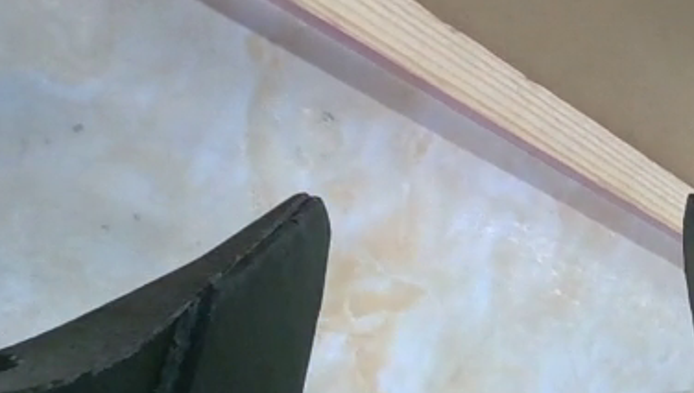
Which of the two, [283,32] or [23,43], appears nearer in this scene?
[23,43]

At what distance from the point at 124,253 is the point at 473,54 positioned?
0.10 m

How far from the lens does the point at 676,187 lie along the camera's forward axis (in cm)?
26.4

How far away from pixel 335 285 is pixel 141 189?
0.06m

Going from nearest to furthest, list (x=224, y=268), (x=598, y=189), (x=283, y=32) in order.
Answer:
(x=224, y=268), (x=283, y=32), (x=598, y=189)

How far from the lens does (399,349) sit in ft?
0.78

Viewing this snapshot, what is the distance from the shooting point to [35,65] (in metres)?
0.18

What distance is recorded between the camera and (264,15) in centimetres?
19.3

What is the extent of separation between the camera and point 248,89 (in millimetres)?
197

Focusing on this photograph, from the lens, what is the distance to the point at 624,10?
23.6 cm

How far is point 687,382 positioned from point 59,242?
232 millimetres

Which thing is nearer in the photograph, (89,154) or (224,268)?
(224,268)

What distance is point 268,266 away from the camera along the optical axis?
119 millimetres

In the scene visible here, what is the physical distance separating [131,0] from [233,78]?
28mm

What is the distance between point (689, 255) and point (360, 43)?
101mm

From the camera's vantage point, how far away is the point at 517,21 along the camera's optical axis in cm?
22.1

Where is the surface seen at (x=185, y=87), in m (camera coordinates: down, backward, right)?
(-0.025, -0.190, -0.036)

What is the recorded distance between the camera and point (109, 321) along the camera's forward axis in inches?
3.83

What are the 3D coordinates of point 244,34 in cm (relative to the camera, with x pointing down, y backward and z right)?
(-3.8, -19.2, -2.3)

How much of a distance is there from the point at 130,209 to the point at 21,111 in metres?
0.03

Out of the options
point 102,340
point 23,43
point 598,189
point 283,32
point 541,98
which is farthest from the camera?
point 598,189

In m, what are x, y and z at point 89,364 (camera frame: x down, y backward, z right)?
(0.015, -0.082, -0.023)

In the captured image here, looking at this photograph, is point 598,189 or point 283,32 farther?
point 598,189
